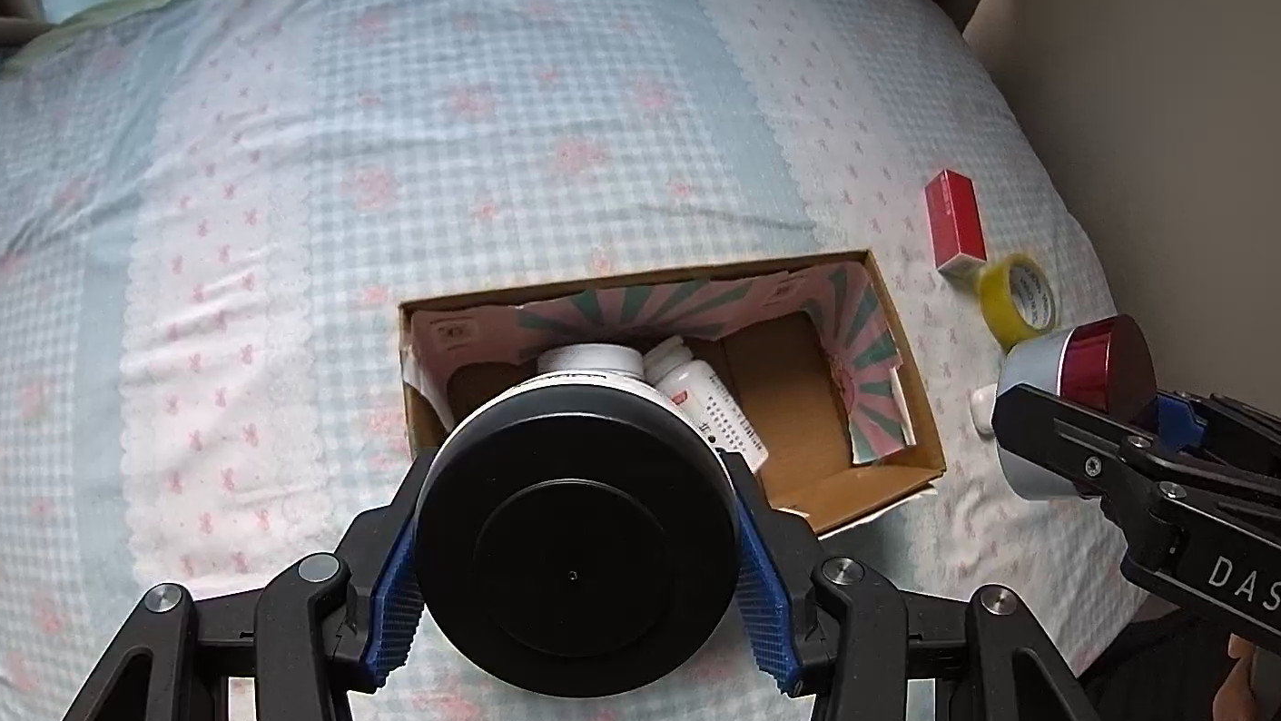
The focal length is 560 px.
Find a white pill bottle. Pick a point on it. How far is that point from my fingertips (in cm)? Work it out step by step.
Where the fingertips would meet: pixel (581, 467), depth ≈ 13.1 cm
White pill bottle: pixel (681, 377), depth ≈ 35.8 cm
Ahead = object depth − fingertip depth = 35.8 − 13.1 = 22.7 cm
Right of the fingertips ≈ 6.4 cm
Down from the fingertips ≈ 0.1 cm
Total distance = √(ahead² + right² + down²) = √(22.7² + 6.4² + 0.1²) = 23.6 cm
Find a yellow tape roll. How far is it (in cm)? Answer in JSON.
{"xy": [1014, 279], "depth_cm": 48.3}
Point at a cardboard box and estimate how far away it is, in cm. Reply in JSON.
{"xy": [762, 320], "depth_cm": 41.6}
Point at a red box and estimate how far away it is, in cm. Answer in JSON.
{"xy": [958, 241], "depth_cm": 45.1}
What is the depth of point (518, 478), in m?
0.07
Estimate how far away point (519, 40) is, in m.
0.50
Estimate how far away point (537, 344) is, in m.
0.36
